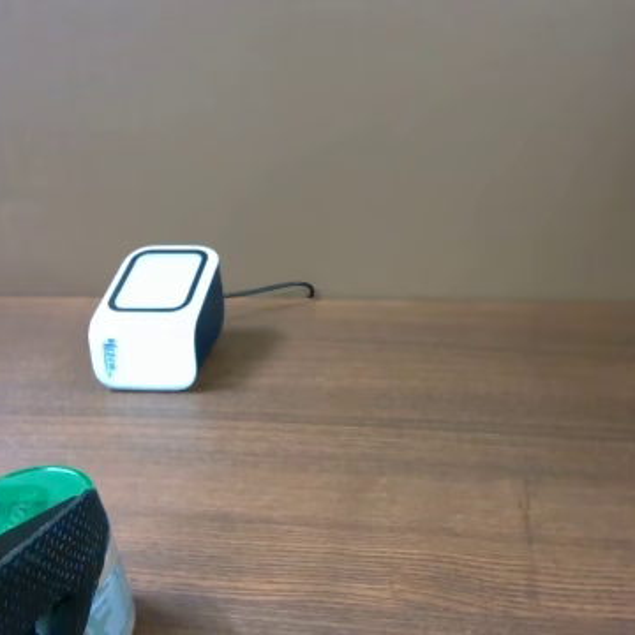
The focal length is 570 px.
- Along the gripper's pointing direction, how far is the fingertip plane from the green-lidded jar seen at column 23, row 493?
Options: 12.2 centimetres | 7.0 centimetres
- 12.2 centimetres
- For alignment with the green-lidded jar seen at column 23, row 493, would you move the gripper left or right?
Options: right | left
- left
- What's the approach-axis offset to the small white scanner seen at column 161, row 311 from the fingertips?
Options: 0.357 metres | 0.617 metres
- 0.357 metres
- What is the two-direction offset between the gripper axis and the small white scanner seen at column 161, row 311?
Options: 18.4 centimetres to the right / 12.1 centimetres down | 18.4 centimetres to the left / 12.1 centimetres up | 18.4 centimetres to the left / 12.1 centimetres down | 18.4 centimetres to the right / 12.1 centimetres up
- 18.4 centimetres to the left / 12.1 centimetres down
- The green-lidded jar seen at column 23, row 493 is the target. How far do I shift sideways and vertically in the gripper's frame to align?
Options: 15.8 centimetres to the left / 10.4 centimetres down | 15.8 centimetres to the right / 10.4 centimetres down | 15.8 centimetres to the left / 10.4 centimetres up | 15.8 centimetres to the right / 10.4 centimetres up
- 15.8 centimetres to the left / 10.4 centimetres down
